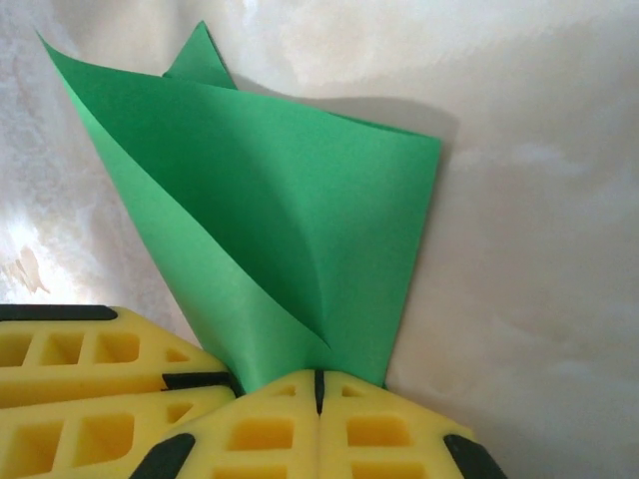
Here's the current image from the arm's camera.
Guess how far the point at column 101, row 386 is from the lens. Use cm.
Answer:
It's 8.9cm away.
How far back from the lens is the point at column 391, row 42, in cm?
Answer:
Depth: 6.3cm.
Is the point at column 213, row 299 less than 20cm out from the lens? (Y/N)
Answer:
Y.
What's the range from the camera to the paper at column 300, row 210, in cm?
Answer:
The depth is 7.6cm.
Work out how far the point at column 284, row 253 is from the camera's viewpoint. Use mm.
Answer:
Somewhere near 79mm.
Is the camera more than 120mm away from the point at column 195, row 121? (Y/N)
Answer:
N.
